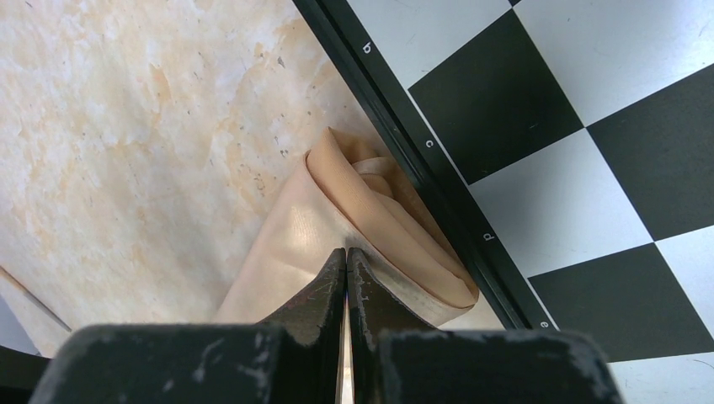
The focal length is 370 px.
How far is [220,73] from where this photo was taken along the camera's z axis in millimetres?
175

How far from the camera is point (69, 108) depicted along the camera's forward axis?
260mm

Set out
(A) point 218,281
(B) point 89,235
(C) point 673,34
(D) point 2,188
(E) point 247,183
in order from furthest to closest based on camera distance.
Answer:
(D) point 2,188, (B) point 89,235, (A) point 218,281, (E) point 247,183, (C) point 673,34

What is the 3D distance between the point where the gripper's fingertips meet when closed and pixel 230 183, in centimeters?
9.2

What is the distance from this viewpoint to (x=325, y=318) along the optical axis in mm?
78

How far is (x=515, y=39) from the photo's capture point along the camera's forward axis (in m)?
0.093

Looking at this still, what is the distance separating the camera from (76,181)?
301 mm

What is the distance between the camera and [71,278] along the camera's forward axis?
0.404m

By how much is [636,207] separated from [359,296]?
76 millimetres

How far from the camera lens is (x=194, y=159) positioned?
211 millimetres

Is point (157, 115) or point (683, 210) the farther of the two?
point (157, 115)

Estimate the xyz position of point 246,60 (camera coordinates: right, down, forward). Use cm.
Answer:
(-5.0, -6.6, 16.5)

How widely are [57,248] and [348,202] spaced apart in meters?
0.412

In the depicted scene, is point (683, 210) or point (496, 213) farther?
point (496, 213)

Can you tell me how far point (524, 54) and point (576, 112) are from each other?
2.0 cm

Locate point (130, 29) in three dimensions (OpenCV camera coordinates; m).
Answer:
(-0.123, -0.095, 0.195)

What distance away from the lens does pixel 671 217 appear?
3.57 inches

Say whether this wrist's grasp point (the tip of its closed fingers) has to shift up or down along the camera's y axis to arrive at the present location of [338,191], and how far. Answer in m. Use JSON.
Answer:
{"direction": "up", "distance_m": 0.025}

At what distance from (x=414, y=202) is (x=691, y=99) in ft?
0.267

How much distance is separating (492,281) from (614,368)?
0.045 meters

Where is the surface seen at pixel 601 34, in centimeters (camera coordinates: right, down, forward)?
(5.7, -3.9, 8.4)

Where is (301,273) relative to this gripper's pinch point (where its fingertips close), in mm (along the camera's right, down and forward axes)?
(-21, 11, 16)

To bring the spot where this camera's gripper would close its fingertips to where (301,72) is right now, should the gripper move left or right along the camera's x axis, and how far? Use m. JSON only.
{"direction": "left", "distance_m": 0.019}

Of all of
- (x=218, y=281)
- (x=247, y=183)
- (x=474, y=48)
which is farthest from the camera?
(x=218, y=281)

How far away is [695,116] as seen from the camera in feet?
0.266

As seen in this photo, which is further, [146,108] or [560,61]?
[146,108]

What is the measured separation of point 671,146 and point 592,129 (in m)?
0.017
